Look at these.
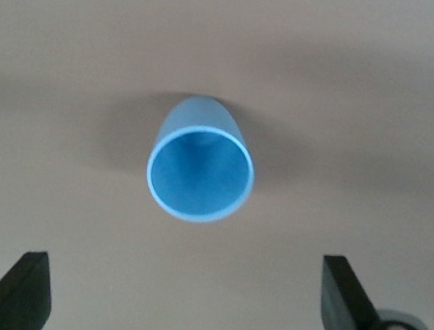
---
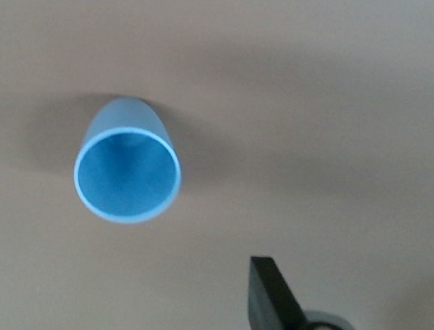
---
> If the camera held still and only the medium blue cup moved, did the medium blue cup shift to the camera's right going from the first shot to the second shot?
No.
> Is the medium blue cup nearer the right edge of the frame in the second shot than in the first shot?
No.
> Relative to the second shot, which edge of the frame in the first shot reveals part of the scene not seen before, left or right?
Left.
